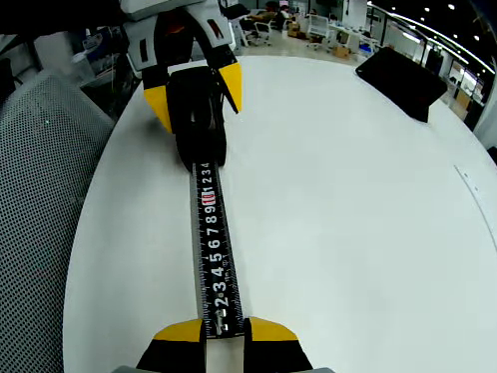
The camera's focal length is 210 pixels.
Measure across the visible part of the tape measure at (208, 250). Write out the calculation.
Actual size ≈ 2.5 cm
Opposite edges: (194, 253), (231, 247)
Size in the image = √((231 - 194)² + (253 - 247)²) = 37 px
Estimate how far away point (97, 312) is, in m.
0.13
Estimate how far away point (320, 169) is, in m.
0.19
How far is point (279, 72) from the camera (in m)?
0.34
